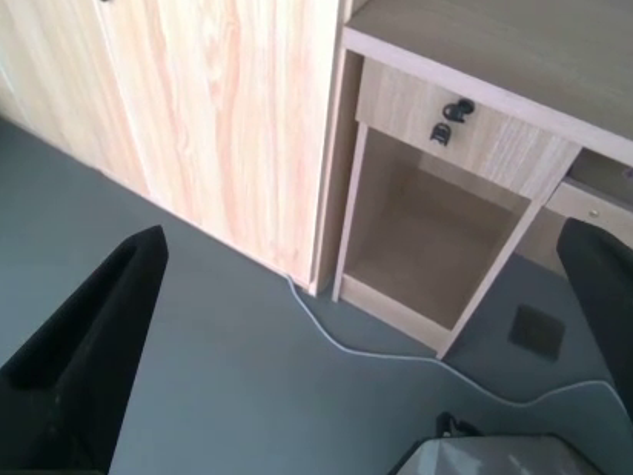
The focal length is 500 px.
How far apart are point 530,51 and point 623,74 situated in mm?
110

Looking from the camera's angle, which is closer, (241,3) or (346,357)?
(241,3)

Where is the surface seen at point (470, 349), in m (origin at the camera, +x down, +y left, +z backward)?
(0.254, -0.347, -1.124)

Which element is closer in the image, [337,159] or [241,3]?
[241,3]

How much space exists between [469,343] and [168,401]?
0.665 m

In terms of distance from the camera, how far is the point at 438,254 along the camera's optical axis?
3.657 feet

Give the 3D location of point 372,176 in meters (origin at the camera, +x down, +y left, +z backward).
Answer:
(-0.105, -0.098, -0.889)

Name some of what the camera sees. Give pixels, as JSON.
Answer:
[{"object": "cord", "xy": [375, 355]}]

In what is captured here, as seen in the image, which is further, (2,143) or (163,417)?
(2,143)

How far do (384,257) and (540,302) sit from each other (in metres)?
0.419

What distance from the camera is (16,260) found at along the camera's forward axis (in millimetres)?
1189

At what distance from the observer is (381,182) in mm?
965

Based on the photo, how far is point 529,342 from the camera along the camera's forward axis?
3.752 feet

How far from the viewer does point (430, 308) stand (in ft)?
3.397

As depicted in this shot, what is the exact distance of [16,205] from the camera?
4.215ft

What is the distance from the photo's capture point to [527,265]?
4.180ft

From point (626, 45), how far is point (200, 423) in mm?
937

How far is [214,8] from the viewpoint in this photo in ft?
2.294
